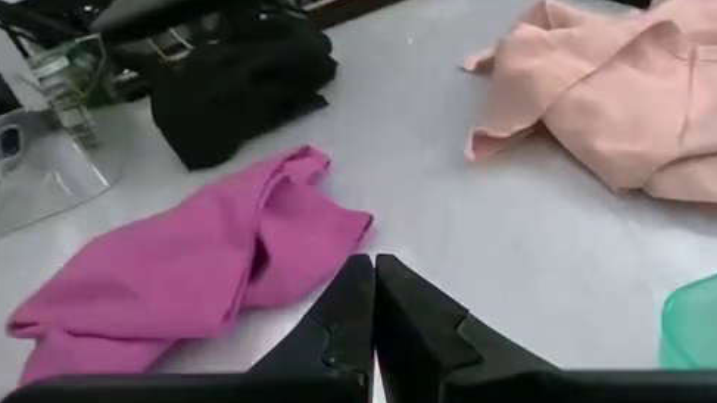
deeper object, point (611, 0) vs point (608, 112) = point (611, 0)
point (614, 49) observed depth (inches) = 12.6
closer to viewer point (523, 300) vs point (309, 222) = point (523, 300)
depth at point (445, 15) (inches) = 23.8
